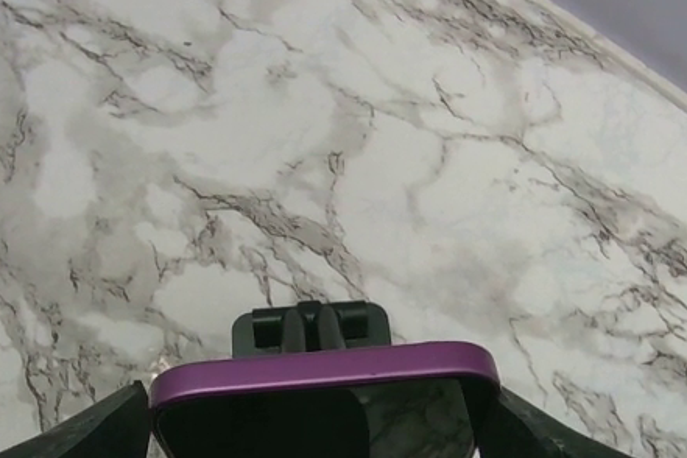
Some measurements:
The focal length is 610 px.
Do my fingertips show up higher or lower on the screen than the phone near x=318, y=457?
higher
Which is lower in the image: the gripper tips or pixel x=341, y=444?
pixel x=341, y=444
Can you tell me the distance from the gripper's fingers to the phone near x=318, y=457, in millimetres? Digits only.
15
